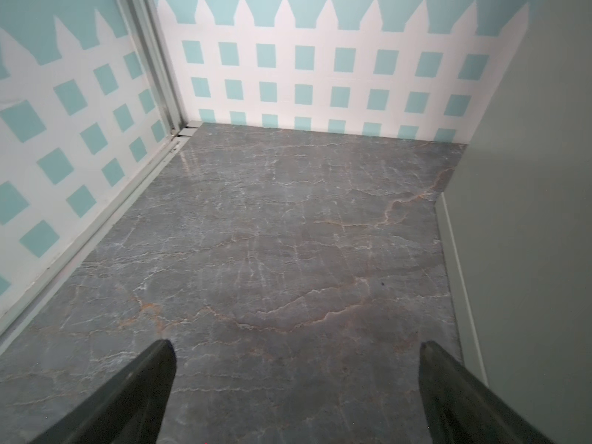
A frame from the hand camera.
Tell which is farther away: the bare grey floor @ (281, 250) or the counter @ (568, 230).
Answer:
The bare grey floor.
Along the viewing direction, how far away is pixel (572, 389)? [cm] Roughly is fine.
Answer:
11 cm.
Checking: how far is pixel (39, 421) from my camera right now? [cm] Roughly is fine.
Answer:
16 cm.
